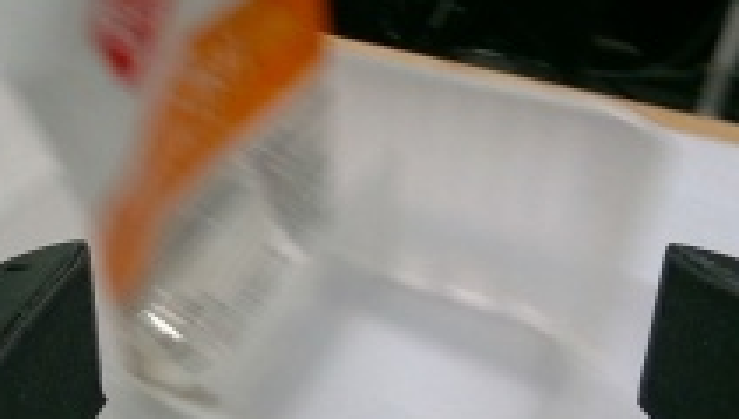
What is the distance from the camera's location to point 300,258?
0.780ft

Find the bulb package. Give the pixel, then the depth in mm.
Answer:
(163, 68), 198 mm

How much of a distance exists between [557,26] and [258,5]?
5.273 ft

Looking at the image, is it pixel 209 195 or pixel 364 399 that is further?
pixel 364 399

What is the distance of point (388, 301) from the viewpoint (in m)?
0.310

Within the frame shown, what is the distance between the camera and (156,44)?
0.637 feet

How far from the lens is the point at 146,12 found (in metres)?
0.189

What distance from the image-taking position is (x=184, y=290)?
230 mm

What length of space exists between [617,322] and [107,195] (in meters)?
0.208

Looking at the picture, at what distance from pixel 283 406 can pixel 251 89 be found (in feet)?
0.366

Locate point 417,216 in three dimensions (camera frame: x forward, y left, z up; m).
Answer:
(0.302, -0.018, -0.003)

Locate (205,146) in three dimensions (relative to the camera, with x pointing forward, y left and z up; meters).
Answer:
(0.220, 0.048, 0.018)

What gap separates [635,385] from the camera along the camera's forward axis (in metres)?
0.280

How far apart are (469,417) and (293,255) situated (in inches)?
3.45

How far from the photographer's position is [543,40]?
177.3 cm

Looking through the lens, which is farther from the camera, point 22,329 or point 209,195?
point 209,195

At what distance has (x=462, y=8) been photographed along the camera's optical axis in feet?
6.293
